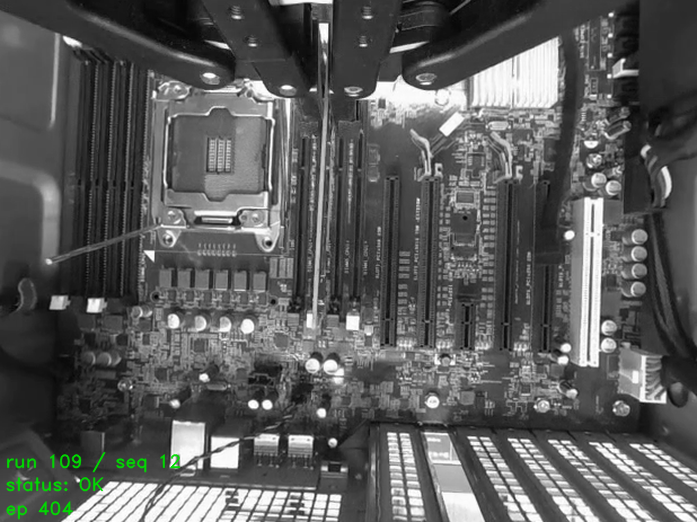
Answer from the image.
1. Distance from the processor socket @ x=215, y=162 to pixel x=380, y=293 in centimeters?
Estimated: 11.6 centimeters.
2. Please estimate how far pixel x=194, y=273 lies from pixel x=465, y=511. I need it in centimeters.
~17.5 centimeters
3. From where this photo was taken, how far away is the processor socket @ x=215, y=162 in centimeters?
Approximately 24.6 centimeters.
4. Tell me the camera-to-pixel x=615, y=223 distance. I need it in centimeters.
Roughly 23.3 centimeters.
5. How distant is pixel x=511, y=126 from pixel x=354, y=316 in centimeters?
Close to 13.3 centimeters.
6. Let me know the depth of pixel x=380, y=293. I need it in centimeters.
The depth is 24.1 centimeters.
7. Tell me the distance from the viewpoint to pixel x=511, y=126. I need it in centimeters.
Around 23.9 centimeters.
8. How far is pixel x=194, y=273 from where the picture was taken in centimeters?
Its depth is about 24.5 centimeters.
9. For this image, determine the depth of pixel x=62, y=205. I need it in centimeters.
Pixel x=62, y=205 sits about 25.4 centimeters away.
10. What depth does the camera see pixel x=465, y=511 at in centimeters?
Roughly 15.8 centimeters.
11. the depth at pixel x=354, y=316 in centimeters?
Roughly 22.4 centimeters from the viewpoint.
